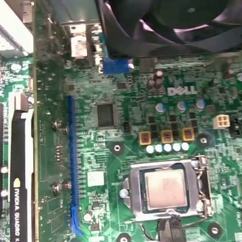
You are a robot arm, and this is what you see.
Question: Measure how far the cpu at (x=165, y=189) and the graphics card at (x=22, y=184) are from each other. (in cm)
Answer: Estimated: 10.8 centimetres.

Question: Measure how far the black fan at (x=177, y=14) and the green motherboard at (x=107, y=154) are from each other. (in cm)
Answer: Estimated: 12.3 centimetres.

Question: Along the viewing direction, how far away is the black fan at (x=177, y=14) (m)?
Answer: I'd estimate 0.115 metres.

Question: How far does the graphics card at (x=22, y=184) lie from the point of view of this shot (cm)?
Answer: It's about 12.1 centimetres away.

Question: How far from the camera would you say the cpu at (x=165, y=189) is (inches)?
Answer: 7.5 inches from the camera.

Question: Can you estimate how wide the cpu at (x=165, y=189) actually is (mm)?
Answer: It's about 32 millimetres across.

